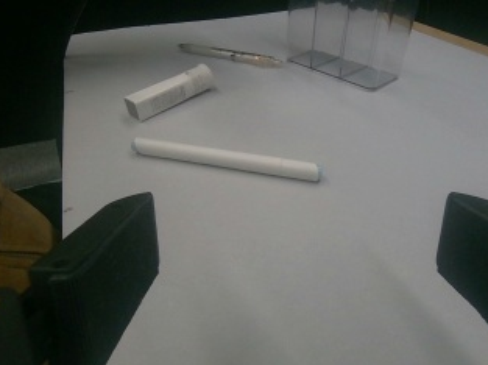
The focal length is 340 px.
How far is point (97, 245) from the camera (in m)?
0.07
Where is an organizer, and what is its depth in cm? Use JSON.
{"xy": [348, 35], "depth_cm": 34.2}
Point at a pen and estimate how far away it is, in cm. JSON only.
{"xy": [261, 60], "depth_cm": 40.6}
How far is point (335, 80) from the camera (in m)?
0.38
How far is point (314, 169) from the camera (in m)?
0.23
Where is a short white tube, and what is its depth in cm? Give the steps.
Location: (270, 166)
Opposite edges: (132, 144), (320, 173)
Span in the image = √((320 - 132)² + (173 - 144)²) = 190 px
Actual span ≈ 14.4 cm
Distance = focal length × actual span / span in the image = 340 × 14.4 / 190 = 25.8 cm
